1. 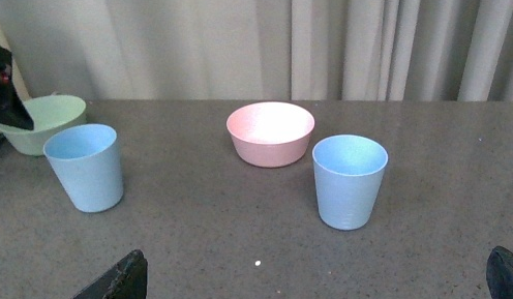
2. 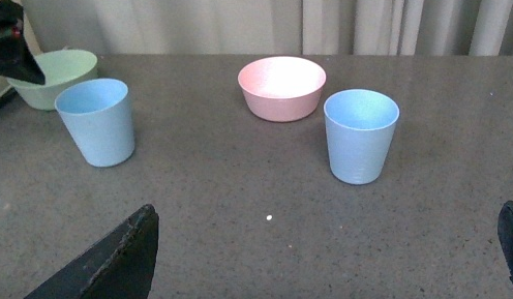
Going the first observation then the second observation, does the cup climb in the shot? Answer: Yes
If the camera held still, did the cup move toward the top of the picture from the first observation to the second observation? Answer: Yes
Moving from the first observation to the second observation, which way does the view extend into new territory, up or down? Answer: Down
